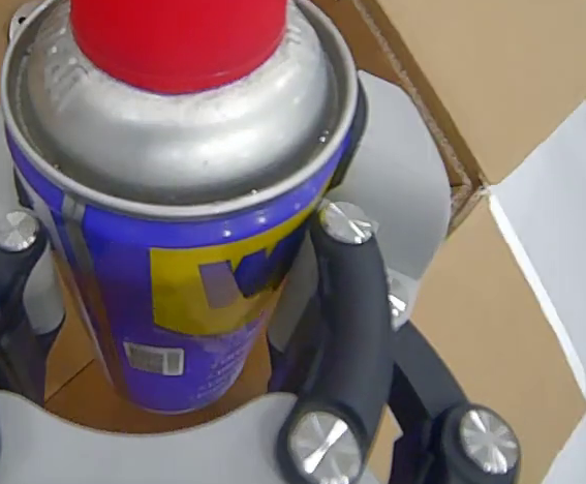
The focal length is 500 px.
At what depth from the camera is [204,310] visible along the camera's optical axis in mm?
99

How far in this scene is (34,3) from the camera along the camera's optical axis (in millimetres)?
264

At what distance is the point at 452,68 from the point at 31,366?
231 mm

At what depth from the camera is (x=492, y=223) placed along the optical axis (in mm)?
273

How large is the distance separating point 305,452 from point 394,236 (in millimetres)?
42

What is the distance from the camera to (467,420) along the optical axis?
0.09 m

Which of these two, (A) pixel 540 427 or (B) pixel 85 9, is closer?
(B) pixel 85 9

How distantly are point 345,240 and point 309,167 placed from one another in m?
0.01

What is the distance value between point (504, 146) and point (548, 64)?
5.5cm

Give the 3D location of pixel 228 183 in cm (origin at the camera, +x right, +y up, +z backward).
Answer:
(-1.0, 0.8, -7.6)

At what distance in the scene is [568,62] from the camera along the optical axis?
28.8cm

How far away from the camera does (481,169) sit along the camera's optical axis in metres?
0.27

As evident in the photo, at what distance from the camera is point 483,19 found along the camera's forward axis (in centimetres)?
25.8

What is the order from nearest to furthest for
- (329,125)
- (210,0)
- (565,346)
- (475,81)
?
(210,0) → (329,125) → (475,81) → (565,346)

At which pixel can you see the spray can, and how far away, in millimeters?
(177,159), 72 millimeters

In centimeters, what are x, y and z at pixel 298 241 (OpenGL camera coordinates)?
(0.0, 0.0, -9.7)

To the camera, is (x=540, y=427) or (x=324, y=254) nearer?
(x=324, y=254)

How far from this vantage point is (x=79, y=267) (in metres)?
0.09
